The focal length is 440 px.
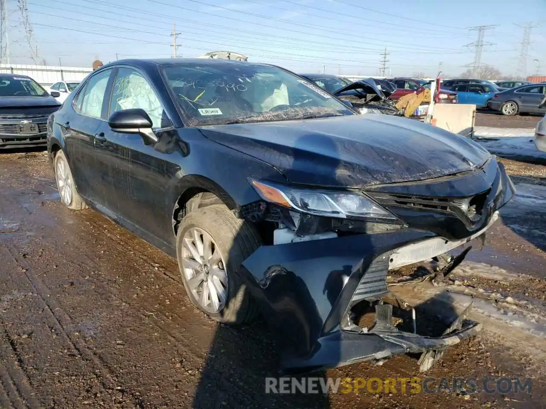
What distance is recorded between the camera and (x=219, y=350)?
8.43ft

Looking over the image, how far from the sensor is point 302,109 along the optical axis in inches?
137

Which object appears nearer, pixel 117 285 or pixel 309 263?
pixel 309 263

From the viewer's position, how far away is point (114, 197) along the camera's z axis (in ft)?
12.3

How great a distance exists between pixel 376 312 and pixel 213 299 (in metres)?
1.09

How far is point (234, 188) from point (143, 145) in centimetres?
114

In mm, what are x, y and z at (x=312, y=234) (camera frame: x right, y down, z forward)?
(189, 144, 2104)

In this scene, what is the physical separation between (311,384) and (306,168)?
112 cm

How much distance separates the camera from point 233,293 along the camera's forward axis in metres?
2.53

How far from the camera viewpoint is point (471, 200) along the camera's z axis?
2352mm

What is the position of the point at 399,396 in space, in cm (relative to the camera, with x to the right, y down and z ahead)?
(63, 96, 219)

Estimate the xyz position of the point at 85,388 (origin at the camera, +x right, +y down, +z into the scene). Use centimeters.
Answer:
(-97, 96, 228)

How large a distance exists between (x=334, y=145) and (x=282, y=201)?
516mm

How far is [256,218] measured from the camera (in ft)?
7.52

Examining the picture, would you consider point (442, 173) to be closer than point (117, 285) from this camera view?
Yes

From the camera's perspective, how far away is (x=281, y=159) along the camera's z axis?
230 centimetres

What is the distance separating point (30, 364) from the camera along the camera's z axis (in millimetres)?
2480

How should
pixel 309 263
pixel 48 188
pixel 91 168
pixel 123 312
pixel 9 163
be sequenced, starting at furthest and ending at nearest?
1. pixel 9 163
2. pixel 48 188
3. pixel 91 168
4. pixel 123 312
5. pixel 309 263

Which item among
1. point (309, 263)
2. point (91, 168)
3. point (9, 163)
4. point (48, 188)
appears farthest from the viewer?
point (9, 163)

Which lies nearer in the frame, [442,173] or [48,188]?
[442,173]

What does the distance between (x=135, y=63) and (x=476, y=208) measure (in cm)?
278

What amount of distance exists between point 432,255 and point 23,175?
7.22 meters

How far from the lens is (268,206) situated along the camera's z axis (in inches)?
87.4
